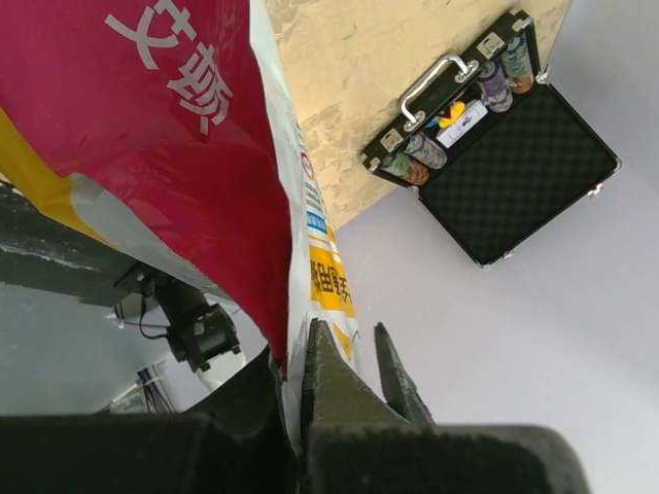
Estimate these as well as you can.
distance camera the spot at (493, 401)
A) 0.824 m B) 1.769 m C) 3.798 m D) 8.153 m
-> A
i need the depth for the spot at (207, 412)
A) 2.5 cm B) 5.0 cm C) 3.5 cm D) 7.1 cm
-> D
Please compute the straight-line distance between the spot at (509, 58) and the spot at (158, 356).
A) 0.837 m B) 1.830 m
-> A
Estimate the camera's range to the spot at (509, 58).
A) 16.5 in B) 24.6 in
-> B
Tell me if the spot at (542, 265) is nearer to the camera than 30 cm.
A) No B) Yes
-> A
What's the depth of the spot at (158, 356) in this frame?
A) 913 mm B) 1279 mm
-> A
